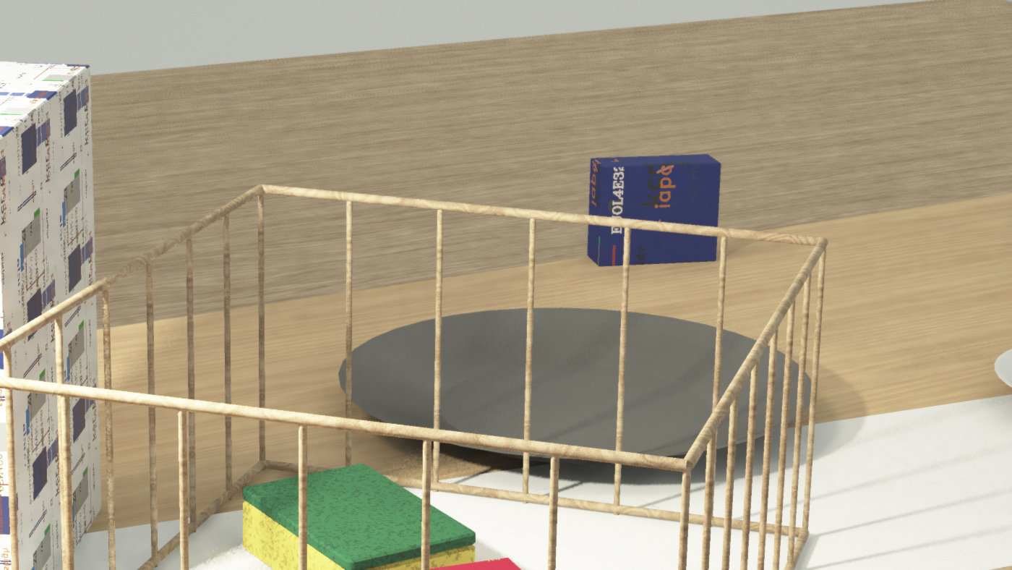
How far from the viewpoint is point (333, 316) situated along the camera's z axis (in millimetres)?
1493

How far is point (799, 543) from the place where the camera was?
1135mm

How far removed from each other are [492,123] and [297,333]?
3.93 meters

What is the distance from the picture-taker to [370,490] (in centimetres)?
111.5

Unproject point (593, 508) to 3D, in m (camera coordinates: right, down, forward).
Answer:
(0.044, 0.112, 1.180)

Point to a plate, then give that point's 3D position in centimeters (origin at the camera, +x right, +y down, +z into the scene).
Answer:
(565, 379), at (3.5, 5.5, 137.0)

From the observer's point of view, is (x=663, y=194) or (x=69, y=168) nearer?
(x=69, y=168)

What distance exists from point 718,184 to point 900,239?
0.17 metres

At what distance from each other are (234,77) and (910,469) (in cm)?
468.2

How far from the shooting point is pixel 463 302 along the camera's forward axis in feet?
5.02

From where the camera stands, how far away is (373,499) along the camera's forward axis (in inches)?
43.50

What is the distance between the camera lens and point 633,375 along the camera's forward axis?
4.525 feet

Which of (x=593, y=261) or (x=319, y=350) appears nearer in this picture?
(x=319, y=350)

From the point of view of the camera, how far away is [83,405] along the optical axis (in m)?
1.12

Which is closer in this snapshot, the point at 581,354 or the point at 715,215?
the point at 581,354

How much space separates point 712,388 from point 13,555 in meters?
0.51

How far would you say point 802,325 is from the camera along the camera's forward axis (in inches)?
42.44

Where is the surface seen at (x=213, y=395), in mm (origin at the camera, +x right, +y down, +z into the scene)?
(-167, 63, 1341)
